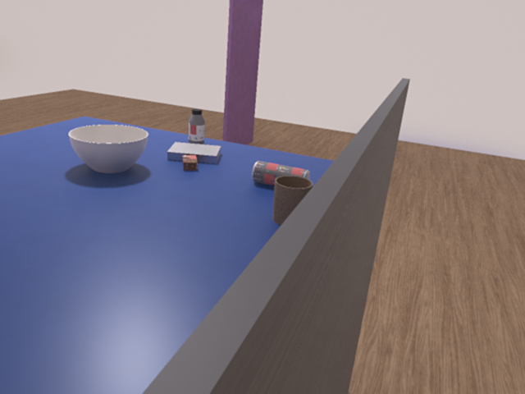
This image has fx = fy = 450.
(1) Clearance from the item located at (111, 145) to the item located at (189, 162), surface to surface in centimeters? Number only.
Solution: 10
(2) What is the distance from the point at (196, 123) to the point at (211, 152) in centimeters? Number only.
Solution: 16
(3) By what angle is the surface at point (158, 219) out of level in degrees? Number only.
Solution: 0
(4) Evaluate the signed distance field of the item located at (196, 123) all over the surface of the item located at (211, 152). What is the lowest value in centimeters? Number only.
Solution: 6
